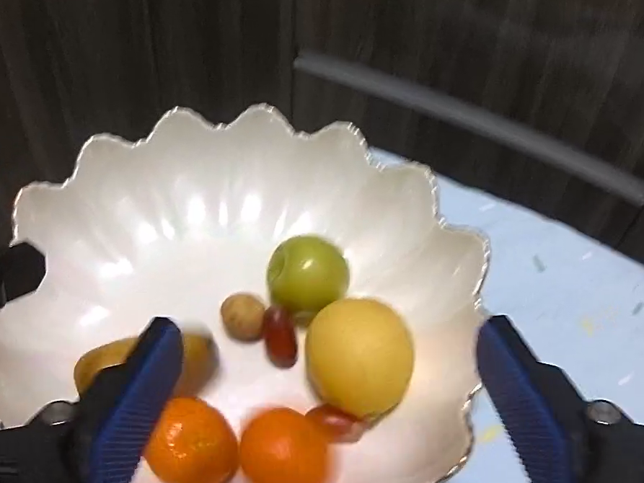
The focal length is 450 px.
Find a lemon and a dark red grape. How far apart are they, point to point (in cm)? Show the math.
Lemon: pixel (360, 357), depth ≈ 19.8 cm
Dark red grape: pixel (280, 337), depth ≈ 23.2 cm
Offset across the image ≈ 4.1 cm
Depth offset = 23.2 - 19.8 = 3.4 cm
Distance = sqrt(offset across the image^2 + depth offset^2) = sqrt(4.1^2 + 3.4^2) = 5.3 cm
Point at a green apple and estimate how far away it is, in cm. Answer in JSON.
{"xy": [309, 272], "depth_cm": 23.8}
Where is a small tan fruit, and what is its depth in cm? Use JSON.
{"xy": [241, 317], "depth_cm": 23.7}
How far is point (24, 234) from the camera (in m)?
0.22
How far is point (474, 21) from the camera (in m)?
0.52
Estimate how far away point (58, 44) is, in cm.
67.5
